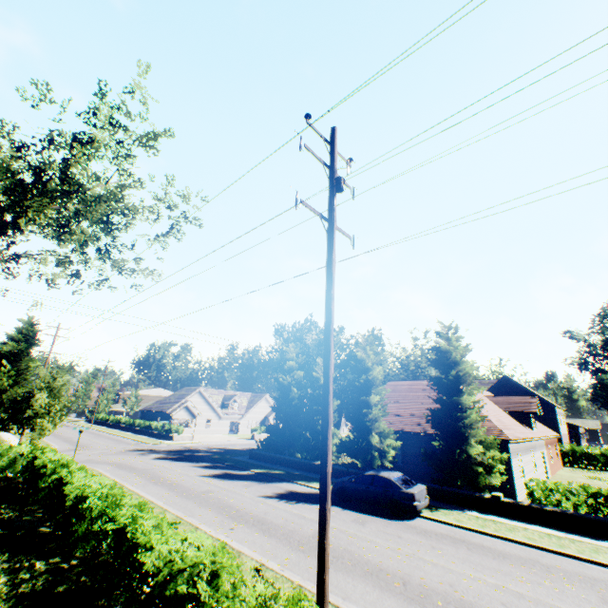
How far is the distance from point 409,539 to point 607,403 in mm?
77140

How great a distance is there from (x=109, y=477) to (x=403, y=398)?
73.4 feet

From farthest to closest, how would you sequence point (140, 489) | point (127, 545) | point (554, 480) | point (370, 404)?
point (554, 480) → point (370, 404) → point (140, 489) → point (127, 545)

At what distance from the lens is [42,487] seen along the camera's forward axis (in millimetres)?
13211

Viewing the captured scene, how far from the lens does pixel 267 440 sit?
88.3ft

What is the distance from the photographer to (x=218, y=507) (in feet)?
46.3

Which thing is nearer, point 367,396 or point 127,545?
point 127,545

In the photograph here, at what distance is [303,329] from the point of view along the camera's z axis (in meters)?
35.0

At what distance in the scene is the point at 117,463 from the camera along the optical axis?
2308 cm

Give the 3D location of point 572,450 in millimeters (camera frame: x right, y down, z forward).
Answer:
(32167, 17592, 36438)

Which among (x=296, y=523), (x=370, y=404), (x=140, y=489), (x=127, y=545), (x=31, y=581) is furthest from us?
(x=370, y=404)

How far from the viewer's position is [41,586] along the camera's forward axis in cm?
747

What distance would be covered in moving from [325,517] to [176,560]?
9.18ft

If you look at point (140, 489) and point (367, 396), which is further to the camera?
point (367, 396)

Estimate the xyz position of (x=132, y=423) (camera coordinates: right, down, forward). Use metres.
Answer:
(-28.36, 19.72, 50.28)

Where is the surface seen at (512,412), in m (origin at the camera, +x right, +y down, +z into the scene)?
(19.17, 10.00, 27.95)

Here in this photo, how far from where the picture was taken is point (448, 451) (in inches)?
685

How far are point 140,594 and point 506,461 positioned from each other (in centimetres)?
2067

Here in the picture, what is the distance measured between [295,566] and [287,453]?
63.9 ft

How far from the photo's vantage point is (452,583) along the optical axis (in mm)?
8625

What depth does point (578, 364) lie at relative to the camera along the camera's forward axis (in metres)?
65.4

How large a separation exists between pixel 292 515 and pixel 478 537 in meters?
7.69

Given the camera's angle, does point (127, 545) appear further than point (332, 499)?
No
